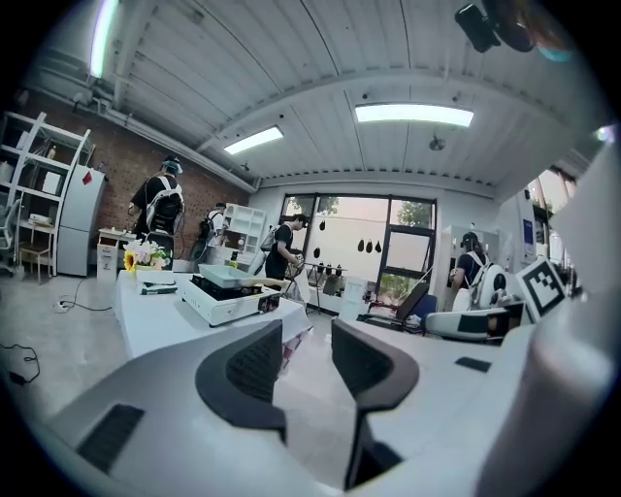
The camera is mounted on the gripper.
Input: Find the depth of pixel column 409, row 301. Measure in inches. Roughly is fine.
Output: 54 in
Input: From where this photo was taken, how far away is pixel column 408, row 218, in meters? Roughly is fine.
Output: 2.64 m
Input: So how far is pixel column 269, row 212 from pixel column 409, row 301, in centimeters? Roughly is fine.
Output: 365 cm
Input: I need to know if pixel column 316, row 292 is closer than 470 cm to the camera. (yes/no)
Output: yes
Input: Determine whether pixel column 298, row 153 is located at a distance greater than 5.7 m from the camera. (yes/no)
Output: no
